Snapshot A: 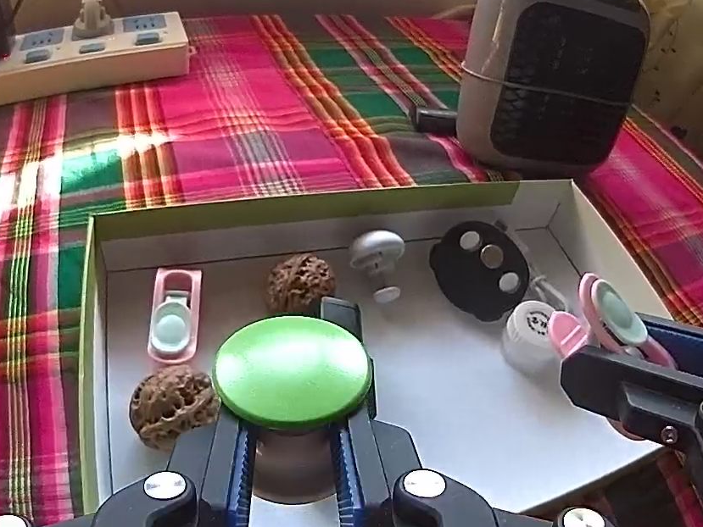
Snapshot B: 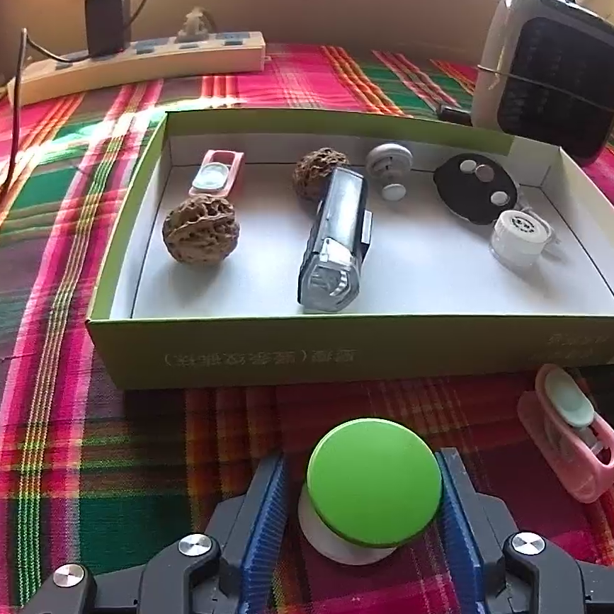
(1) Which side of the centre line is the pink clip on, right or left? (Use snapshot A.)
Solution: Left
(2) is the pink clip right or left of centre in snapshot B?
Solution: Right
